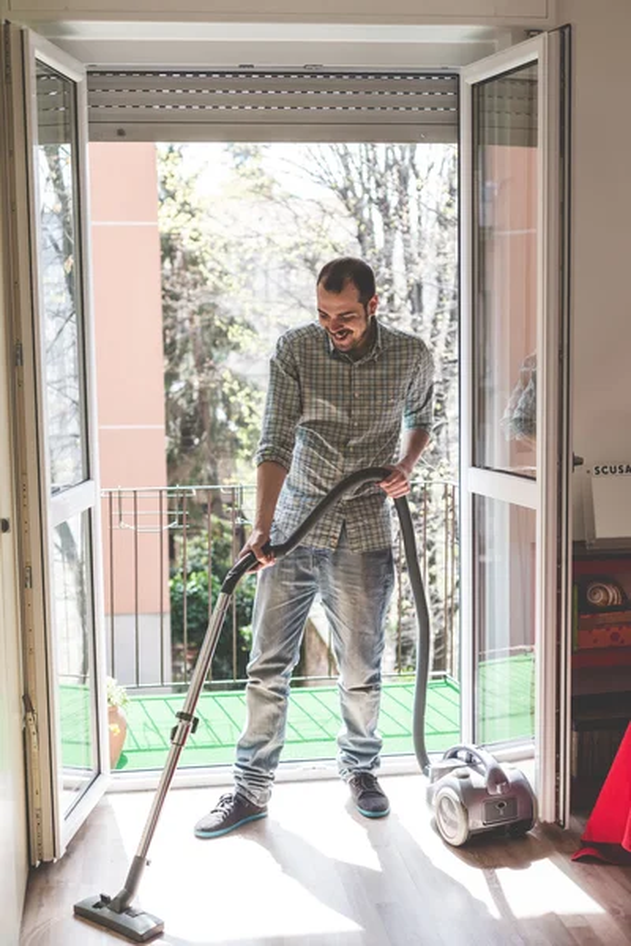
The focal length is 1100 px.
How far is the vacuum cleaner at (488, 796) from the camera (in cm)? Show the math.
Edge pixels: (427, 796), (535, 796)
Physical size ≈ 29.4 cm
Apparent size = 535 - 427 = 108 px
Depth = focal length · physical size / apparent size = 1100 · 29.4 / 108 = 299.4 cm
